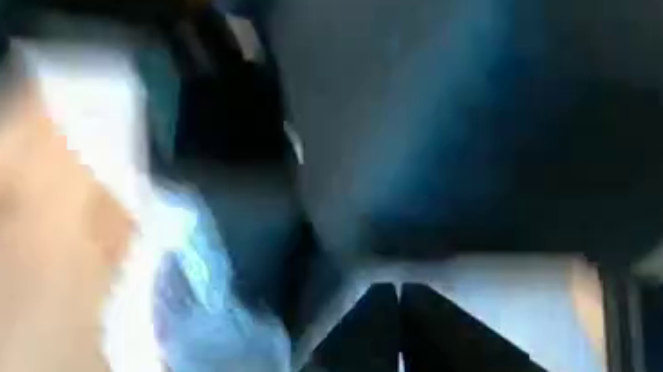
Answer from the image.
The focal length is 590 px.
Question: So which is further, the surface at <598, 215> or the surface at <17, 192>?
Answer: The surface at <17, 192>

